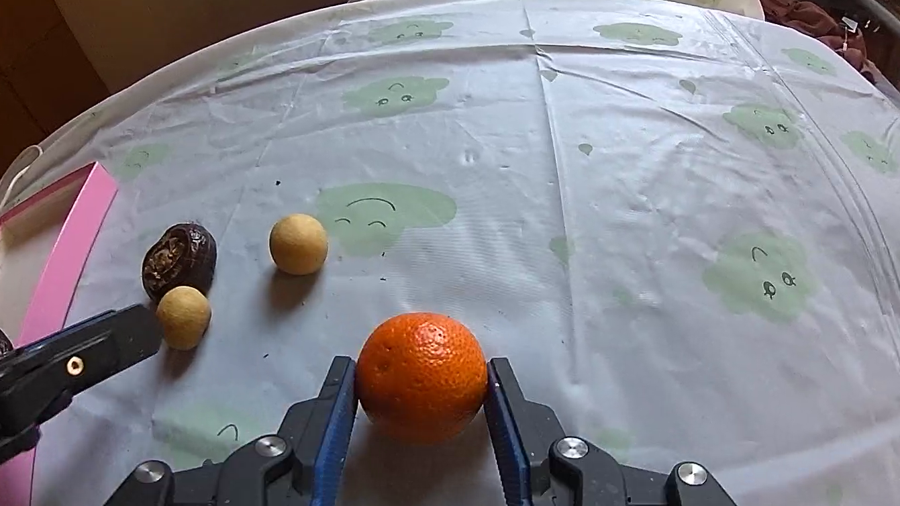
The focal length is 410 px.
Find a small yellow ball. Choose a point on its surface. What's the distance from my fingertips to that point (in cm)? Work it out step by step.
Where the fingertips would meet: pixel (422, 373), depth: about 12.9 cm
Small yellow ball: pixel (296, 237), depth: about 16.3 cm
Forward = object depth - fingertip depth = 16.3 - 12.9 = 3.4 cm
Right of the fingertips: about -5.1 cm
Down from the fingertips: about -4.5 cm
Distance = sqrt(forward^2 + right^2 + down^2) = sqrt(3.4^2 + (-5.1)^2 + (-4.5)^2) = 7.6 cm
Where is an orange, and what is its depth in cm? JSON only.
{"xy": [420, 371], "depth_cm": 10.2}
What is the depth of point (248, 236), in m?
0.20
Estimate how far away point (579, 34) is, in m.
0.26
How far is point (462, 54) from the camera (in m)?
0.26
